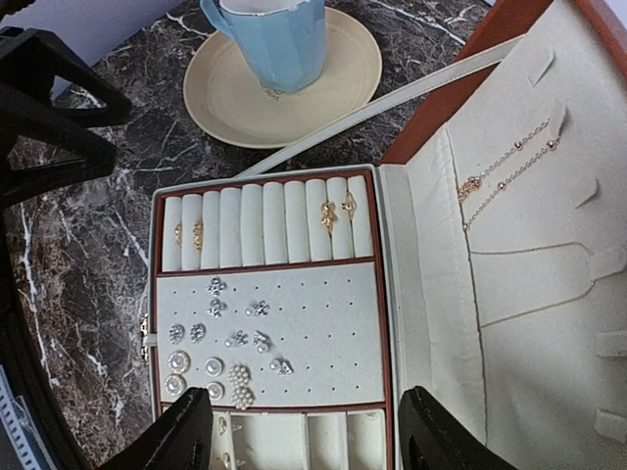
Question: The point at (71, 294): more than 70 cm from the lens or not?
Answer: no

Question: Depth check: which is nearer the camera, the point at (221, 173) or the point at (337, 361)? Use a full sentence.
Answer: Looking at the point at (221, 173) and the point at (337, 361), the camera sits closer to the point at (337, 361).

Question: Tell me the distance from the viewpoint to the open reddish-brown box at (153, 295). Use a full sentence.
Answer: The open reddish-brown box at (153, 295) appears at a camera distance of 21.7 cm.

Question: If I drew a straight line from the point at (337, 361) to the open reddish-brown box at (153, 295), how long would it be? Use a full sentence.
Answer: The distance separating the point at (337, 361) and the open reddish-brown box at (153, 295) is roughly 13.3 cm.

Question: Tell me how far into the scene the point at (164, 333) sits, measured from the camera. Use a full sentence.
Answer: The camera is separated from the point at (164, 333) by 20.7 cm.

